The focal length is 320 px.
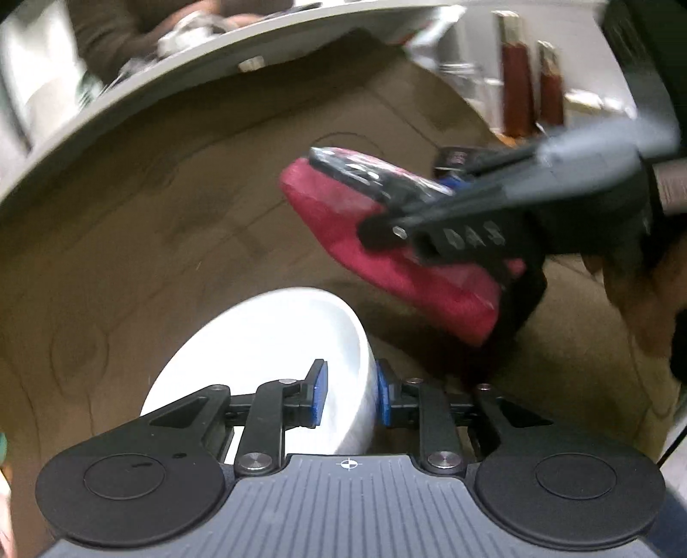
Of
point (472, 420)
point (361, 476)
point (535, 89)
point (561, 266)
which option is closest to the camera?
point (361, 476)

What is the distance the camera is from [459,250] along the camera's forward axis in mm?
108

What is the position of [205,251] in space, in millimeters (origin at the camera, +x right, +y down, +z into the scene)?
(-155, -44, 321)

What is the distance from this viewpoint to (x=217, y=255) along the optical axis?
0.321 metres

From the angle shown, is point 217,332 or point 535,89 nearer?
point 217,332

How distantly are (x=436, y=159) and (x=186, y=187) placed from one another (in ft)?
0.997

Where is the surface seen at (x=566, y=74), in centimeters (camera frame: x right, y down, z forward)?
(31.1, -31.3, 29.5)

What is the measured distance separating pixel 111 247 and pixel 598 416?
1.459ft

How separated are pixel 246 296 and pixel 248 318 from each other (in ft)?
0.394

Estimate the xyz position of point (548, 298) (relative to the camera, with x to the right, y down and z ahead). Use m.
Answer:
(0.142, 0.004, 0.196)

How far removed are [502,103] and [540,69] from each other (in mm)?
88

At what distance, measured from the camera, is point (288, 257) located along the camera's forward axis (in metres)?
0.314

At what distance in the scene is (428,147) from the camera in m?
0.388

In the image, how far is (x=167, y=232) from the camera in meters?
0.307

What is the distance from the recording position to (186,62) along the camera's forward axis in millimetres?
237

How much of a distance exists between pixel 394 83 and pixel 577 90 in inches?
10.87

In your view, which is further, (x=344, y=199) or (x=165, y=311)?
(x=165, y=311)

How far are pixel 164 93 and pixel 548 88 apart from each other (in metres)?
0.495

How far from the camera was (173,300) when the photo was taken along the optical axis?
0.296 metres

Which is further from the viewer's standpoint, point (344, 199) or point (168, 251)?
point (168, 251)

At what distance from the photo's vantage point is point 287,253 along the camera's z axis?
0.317 metres

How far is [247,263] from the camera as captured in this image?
316 mm

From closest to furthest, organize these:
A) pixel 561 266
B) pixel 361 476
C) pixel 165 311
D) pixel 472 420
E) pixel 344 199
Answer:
pixel 361 476
pixel 472 420
pixel 344 199
pixel 561 266
pixel 165 311
